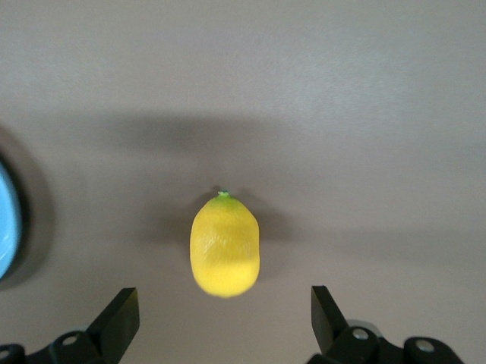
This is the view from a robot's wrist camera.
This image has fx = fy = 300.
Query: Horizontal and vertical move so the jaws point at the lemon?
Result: 4 mm left / 14 mm up
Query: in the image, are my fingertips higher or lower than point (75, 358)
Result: higher
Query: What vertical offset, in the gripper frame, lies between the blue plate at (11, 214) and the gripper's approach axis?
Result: 16 mm up
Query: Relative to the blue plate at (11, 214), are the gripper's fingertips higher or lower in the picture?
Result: lower
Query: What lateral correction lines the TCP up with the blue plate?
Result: 215 mm left
